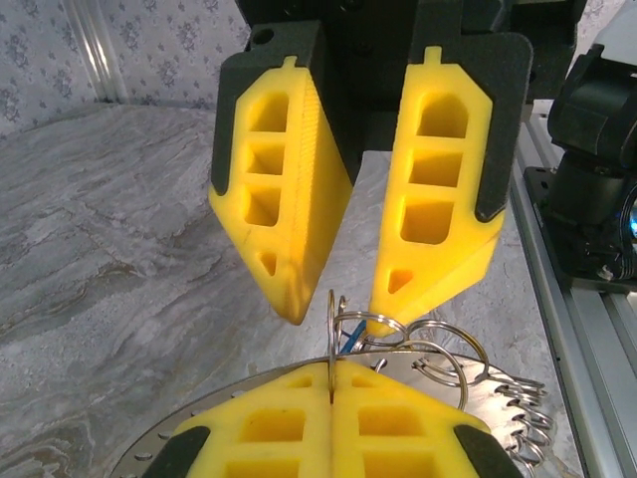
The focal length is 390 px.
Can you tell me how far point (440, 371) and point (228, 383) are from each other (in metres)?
0.18

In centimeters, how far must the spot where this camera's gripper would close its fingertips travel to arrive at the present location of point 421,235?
4.2

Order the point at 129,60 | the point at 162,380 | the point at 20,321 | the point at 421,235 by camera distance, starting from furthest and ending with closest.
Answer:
the point at 129,60 > the point at 20,321 > the point at 162,380 > the point at 421,235

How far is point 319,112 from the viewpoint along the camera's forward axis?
4.11 inches

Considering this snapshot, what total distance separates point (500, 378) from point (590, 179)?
0.29 meters

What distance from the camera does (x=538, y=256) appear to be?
13.76 inches

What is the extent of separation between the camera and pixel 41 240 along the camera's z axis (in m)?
0.38

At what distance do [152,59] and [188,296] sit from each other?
0.60 metres

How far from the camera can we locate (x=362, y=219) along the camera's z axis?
0.40 metres

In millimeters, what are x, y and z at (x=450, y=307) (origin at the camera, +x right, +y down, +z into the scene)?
(99, 53, 304)

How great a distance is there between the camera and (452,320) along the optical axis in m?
0.29

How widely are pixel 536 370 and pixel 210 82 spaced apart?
70.1 centimetres

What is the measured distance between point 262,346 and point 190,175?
0.914 feet

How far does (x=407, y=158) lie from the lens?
0.09m

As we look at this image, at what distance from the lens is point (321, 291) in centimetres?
31.9

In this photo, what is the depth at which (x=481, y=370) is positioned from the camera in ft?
0.40

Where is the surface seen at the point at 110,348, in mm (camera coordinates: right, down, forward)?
(-152, 77, 277)

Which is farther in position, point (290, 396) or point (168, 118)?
point (168, 118)

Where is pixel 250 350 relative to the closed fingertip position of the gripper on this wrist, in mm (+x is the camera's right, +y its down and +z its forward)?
(-53, 43, 182)

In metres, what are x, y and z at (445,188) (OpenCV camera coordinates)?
(0.026, -0.011, 0.084)

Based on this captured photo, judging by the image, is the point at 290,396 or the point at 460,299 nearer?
the point at 290,396

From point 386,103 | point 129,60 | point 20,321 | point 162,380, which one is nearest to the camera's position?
point 386,103

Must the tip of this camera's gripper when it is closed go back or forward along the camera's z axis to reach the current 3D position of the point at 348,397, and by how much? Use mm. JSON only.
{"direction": "back", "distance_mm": 20}

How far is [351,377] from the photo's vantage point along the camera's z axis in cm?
8.2

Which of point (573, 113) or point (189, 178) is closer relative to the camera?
point (573, 113)

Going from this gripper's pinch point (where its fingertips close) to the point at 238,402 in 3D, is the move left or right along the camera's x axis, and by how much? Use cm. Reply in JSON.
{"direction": "left", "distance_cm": 1.7}

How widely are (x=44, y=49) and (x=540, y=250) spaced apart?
79.8cm
